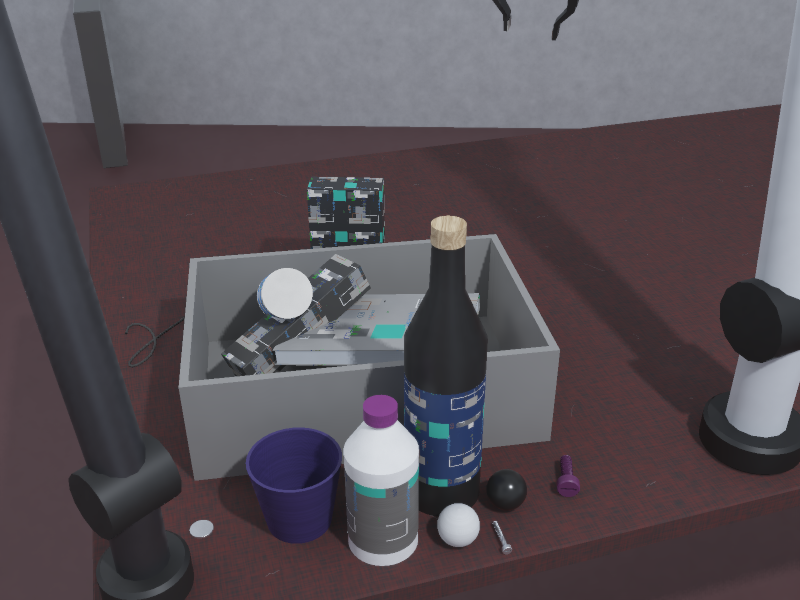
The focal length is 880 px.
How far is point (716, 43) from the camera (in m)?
3.915
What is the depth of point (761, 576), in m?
1.877
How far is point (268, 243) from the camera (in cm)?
135.2
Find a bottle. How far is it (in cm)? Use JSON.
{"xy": [285, 293], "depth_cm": 95.6}
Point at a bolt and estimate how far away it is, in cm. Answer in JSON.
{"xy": [567, 479], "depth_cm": 87.3}
